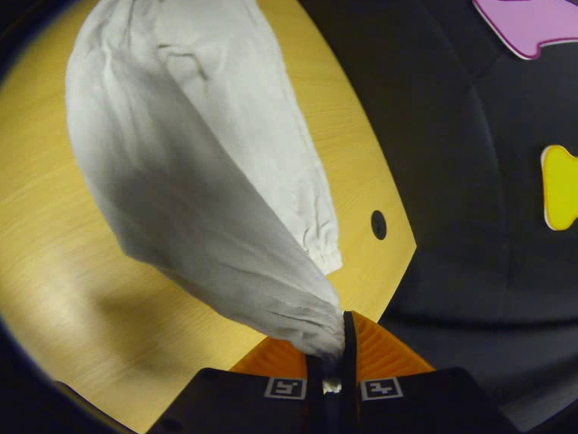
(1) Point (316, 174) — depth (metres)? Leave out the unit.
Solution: 0.280
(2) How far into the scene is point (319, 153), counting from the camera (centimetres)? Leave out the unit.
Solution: 30.2
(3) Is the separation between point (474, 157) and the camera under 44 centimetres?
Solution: Yes
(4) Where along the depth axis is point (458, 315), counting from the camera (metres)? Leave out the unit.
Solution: 0.434
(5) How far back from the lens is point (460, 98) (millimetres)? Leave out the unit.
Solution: 256
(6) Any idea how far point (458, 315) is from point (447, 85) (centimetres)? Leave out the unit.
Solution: 56.4
